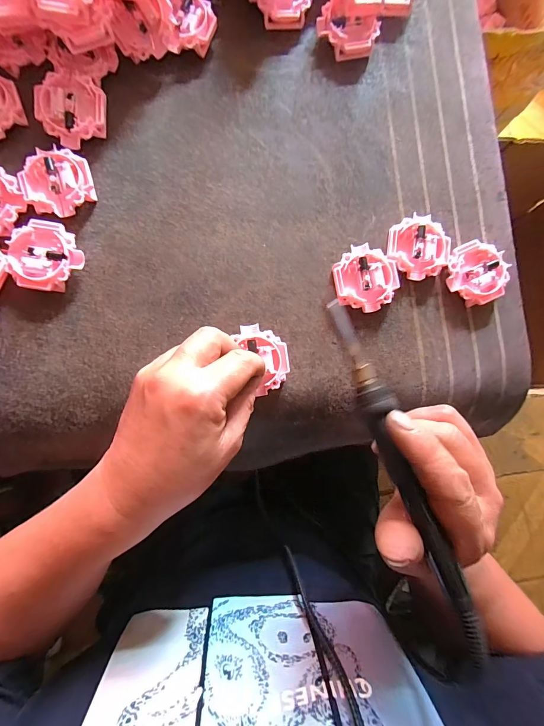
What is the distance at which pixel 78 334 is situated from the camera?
0.26 meters

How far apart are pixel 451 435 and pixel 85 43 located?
0.38 m

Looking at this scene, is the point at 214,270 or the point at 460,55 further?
the point at 460,55

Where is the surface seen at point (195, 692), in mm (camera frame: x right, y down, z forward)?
(-47, 204, 205)

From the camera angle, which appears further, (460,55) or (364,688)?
(460,55)

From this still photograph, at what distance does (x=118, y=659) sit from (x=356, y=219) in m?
0.38

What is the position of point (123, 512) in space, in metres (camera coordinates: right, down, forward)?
(-0.085, 0.086, 0.190)

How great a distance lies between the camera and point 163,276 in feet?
0.89

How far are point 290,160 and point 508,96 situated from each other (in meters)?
0.66

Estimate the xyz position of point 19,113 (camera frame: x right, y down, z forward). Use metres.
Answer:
(-0.205, -0.202, 0.268)

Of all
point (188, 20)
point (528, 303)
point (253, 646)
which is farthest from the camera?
point (528, 303)

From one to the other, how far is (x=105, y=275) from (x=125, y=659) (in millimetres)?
280

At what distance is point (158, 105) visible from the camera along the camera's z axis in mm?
286

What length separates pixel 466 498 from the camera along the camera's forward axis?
0.16 m

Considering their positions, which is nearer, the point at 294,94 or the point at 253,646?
the point at 253,646

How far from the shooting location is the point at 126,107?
0.28 m

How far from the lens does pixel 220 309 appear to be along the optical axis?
0.27m

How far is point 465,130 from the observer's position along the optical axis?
0.31 metres

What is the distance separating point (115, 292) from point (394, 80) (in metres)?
0.32

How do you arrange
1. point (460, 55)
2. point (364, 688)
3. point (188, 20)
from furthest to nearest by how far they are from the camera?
point (460, 55) > point (188, 20) > point (364, 688)

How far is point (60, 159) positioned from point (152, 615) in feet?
1.23

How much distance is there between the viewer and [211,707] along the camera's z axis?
0.20 meters

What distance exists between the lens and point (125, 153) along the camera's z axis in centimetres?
27.9
